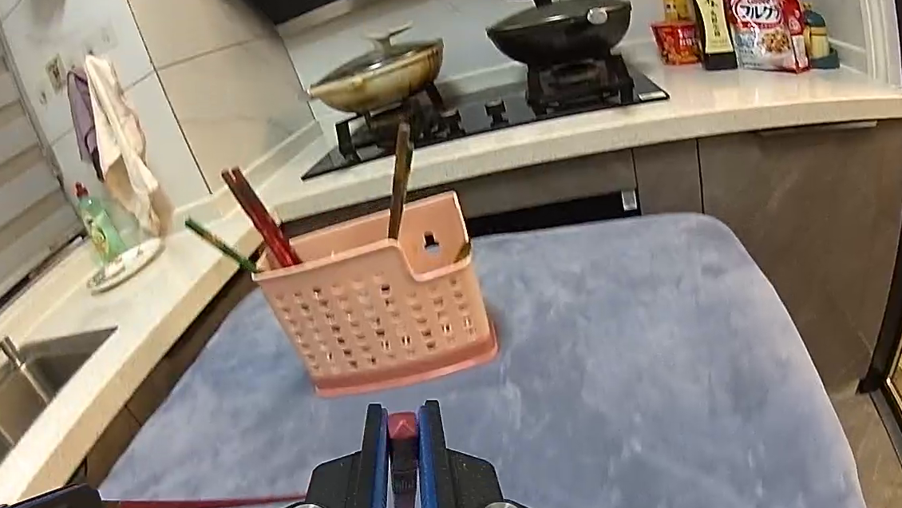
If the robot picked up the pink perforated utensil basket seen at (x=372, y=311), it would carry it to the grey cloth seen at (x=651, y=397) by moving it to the right in the frame.
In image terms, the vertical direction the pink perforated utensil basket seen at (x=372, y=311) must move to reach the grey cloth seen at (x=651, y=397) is down.
